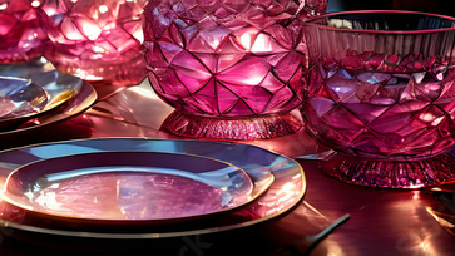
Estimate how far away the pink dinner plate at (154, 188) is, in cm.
69.6
